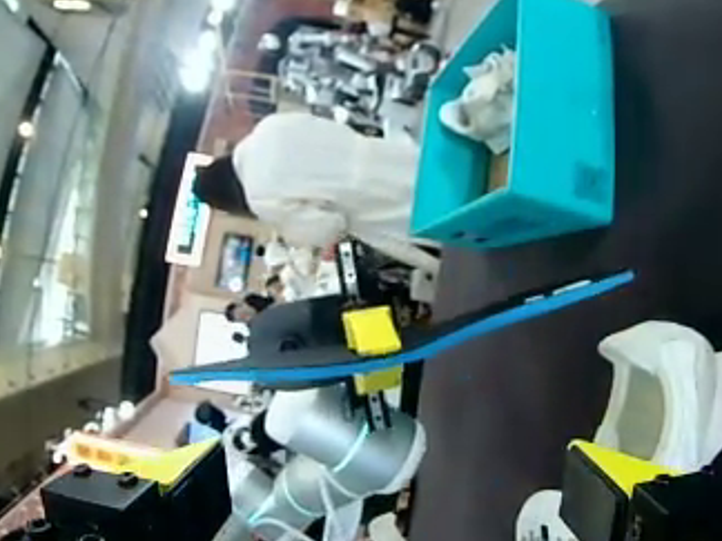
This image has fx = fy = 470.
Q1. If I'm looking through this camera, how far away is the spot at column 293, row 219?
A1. 1.49 meters

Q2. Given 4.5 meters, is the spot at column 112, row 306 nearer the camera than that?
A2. no

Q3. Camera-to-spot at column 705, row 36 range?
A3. 0.33 meters

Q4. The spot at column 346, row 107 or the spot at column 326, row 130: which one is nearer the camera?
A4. the spot at column 326, row 130

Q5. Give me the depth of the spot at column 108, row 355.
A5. 6.87 meters

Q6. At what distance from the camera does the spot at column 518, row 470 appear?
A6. 0.58 meters

